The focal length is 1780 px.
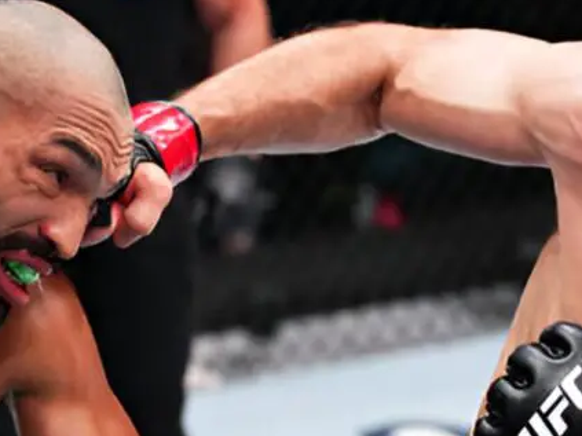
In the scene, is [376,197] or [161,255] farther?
[376,197]

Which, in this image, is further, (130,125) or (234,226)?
(234,226)

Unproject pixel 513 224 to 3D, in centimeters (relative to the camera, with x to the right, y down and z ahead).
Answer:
(62, 2, 498)

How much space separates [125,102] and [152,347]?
1.14 metres

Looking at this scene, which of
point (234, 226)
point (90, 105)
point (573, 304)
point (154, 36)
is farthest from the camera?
point (234, 226)

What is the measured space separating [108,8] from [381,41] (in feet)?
2.15

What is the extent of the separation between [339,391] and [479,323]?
0.68 meters

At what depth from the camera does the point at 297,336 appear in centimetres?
458

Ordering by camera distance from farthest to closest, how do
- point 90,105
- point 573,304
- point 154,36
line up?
point 154,36, point 573,304, point 90,105

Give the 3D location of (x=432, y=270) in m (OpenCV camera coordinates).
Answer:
(0.39, 0.14, 4.88)

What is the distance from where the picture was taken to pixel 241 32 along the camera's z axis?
2.70 m

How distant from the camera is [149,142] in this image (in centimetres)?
176

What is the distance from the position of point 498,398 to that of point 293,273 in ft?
9.82

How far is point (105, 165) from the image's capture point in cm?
149

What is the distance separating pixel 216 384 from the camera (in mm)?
4221

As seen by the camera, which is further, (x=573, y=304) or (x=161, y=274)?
(x=161, y=274)

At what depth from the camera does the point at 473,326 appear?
15.6ft

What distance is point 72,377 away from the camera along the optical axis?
167 centimetres

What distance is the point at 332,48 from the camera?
77.3 inches

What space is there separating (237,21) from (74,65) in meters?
1.24

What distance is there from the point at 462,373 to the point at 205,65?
994mm

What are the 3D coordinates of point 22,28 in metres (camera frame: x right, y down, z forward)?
(-0.22, -0.16, 1.48)

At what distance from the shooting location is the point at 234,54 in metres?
2.69
